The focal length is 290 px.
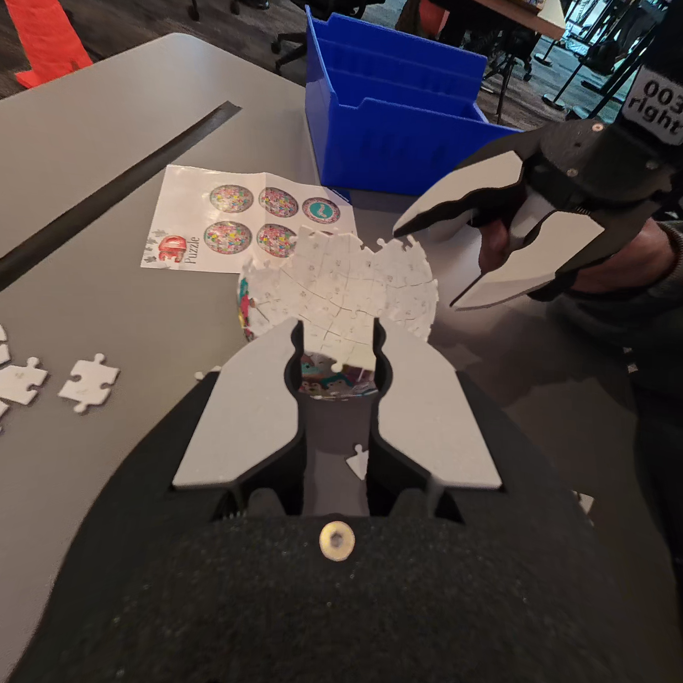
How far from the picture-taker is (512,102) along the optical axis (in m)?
2.625

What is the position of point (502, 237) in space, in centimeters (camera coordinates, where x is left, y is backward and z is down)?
(-12.2, -21.9, -7.9)

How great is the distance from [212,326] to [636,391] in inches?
17.65

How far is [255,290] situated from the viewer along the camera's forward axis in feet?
0.585

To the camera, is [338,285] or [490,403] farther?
[338,285]

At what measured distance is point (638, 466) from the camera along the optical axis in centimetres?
27.6

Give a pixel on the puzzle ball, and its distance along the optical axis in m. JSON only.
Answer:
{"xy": [343, 284], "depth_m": 0.217}

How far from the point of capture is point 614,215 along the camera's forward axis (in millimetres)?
164

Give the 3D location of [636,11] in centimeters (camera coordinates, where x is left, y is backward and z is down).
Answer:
(-311.4, -302.0, -348.1)

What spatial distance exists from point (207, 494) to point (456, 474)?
0.175 feet

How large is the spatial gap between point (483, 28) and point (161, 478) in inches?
71.30

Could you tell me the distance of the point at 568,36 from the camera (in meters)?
3.913

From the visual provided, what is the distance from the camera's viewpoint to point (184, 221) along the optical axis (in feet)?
0.941

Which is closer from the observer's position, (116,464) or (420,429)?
(420,429)

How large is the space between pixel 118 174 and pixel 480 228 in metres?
0.355

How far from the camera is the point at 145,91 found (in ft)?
1.209

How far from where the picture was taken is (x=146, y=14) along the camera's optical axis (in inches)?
70.22

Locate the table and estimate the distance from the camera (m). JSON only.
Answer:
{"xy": [111, 148], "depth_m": 0.309}

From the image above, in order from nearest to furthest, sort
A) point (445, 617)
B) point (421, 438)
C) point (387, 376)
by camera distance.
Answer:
point (445, 617)
point (421, 438)
point (387, 376)
